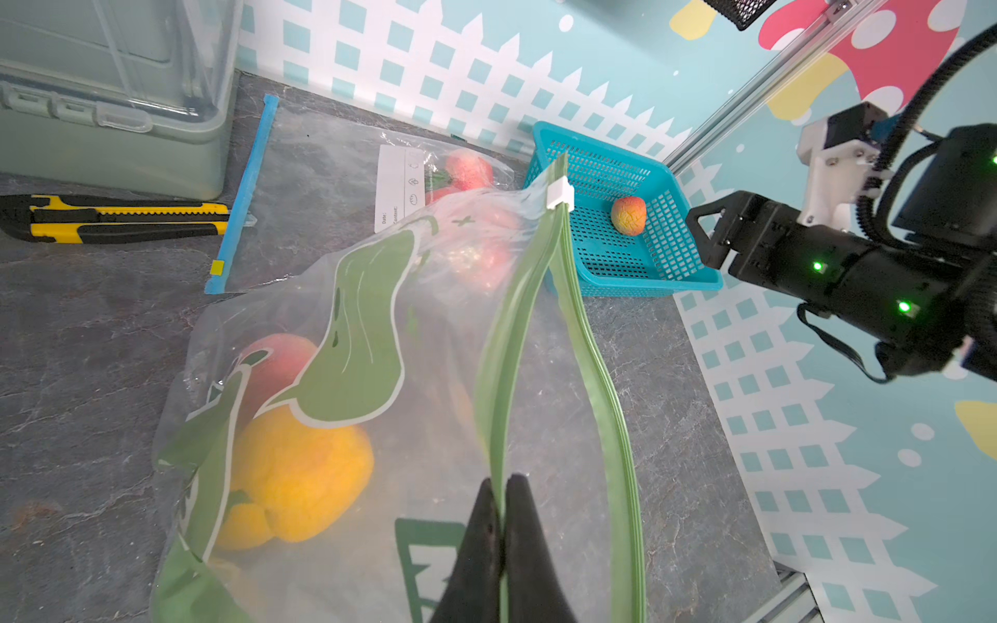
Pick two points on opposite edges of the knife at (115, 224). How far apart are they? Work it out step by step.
Real span ~ 4.0 cm
Endpoints: (115, 198), (115, 243)
Span in pixels = 243 - 198 = 45 px
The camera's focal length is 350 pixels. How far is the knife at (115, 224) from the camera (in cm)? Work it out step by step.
Depth = focal length * real span / span in pixels = 350 * 4.0 / 45 = 31.1 cm
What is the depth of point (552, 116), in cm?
63.5
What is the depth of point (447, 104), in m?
0.572
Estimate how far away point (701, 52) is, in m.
0.585
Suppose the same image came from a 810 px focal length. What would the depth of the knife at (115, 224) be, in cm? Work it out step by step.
Depth = focal length * real span / span in pixels = 810 * 4.0 / 45 = 72.0 cm
